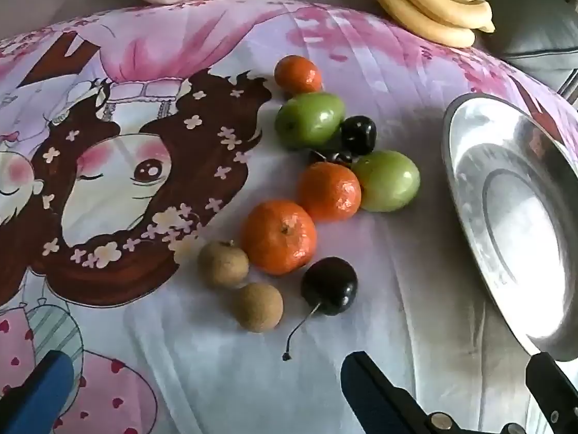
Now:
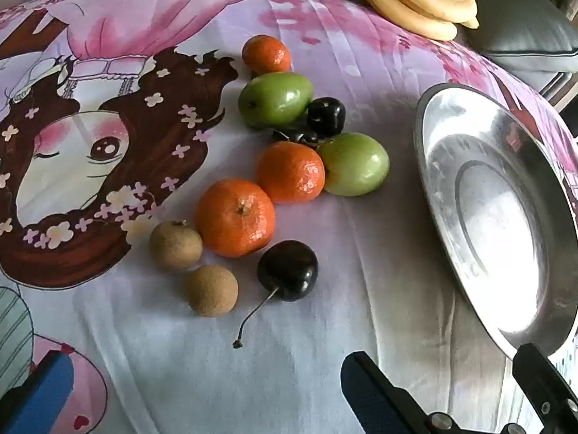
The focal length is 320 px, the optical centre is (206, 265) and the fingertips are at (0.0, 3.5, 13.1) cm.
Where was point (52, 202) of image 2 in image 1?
[98, 223]
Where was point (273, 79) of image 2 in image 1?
[306, 100]
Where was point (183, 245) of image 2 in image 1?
[232, 264]
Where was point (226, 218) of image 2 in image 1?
[271, 237]
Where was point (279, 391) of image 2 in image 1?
[323, 401]
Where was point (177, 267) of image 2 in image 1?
[226, 285]
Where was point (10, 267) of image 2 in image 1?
[58, 285]
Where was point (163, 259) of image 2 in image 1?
[212, 278]
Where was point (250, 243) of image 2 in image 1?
[294, 261]
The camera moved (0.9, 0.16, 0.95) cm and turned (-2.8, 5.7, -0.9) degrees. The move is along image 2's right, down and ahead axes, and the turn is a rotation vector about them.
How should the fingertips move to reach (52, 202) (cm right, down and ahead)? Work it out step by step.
Match in image 1: (98, 223)
Lens distortion: too large to triangulate
Depth ≈ 20.3 cm
Right of the camera ≈ -10.8 cm
Down from the camera ≈ -4.4 cm
From the fingertips = (right, down, depth) - fingertips = (-10.8, -4.4, 20.3) - (0.0, 3.5, 13.1) = (-10.8, -7.9, 7.2) cm
If I closed now, would that point be between the fingertips? no
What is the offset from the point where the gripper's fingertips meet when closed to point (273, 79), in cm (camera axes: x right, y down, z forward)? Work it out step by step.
Match in image 1: (306, 100)
Lens distortion: too large to triangulate
Depth ≈ 20.1 cm
Right of the camera ≈ 4.9 cm
Down from the camera ≈ -13.5 cm
From the fingertips = (right, down, depth) - fingertips = (4.9, -13.5, 20.1) - (0.0, 3.5, 13.1) = (4.9, -17.0, 7.0) cm
If I closed now, would that point be between the fingertips? no
